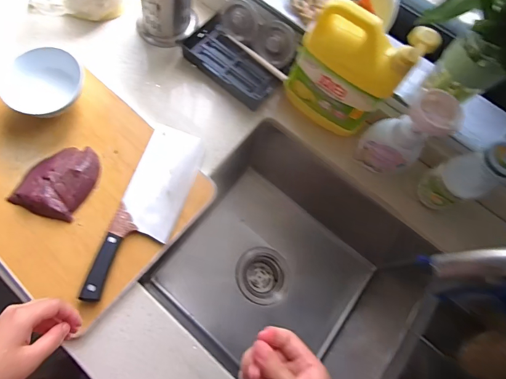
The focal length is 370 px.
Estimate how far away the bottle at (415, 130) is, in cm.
55.5
